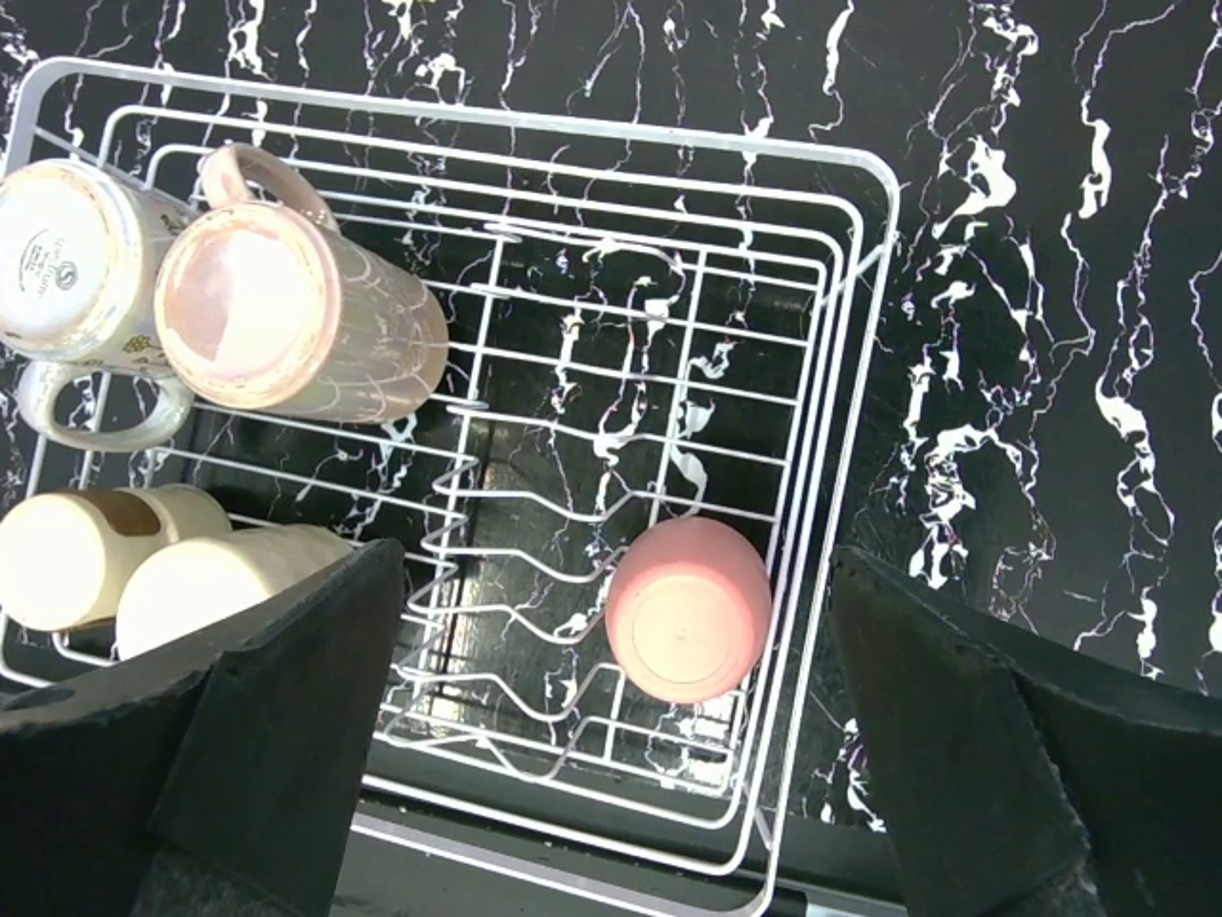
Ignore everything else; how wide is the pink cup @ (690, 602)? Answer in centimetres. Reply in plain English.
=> To fit around the pink cup @ (690, 602), the fingers should spread 6 centimetres.
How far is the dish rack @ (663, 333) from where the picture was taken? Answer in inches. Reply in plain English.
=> Seen from the camera, the dish rack @ (663, 333) lies at a depth of 16 inches.
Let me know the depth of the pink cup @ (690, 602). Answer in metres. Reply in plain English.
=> The pink cup @ (690, 602) sits 0.27 metres from the camera.
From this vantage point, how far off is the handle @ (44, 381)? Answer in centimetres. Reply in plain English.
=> The handle @ (44, 381) lies at roughly 33 centimetres from the camera.
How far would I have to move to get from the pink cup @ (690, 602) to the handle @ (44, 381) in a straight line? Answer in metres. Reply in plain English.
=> The vector from the pink cup @ (690, 602) to the handle @ (44, 381) has a length of 0.30 metres.
